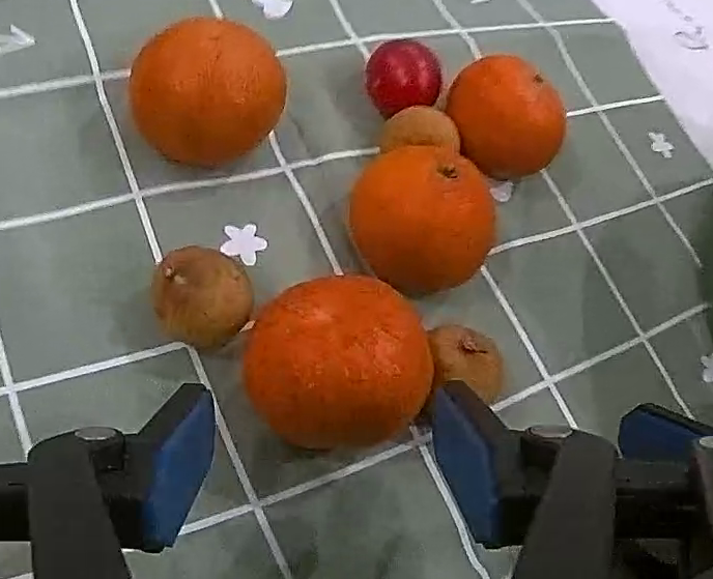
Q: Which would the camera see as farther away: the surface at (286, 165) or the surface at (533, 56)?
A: The surface at (533, 56) is deeper.
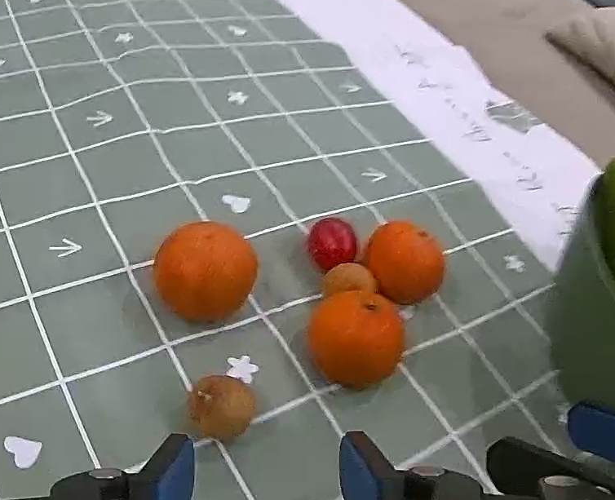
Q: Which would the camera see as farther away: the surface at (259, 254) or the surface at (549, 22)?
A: The surface at (549, 22) is deeper.
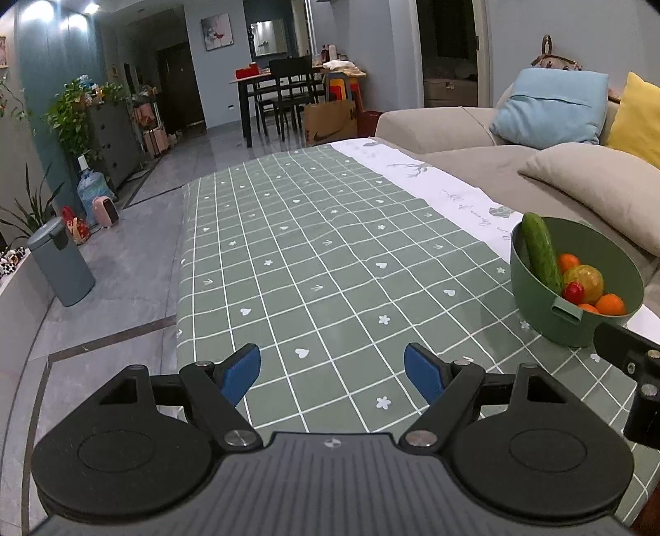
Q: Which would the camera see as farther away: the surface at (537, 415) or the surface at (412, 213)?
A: The surface at (412, 213) is deeper.
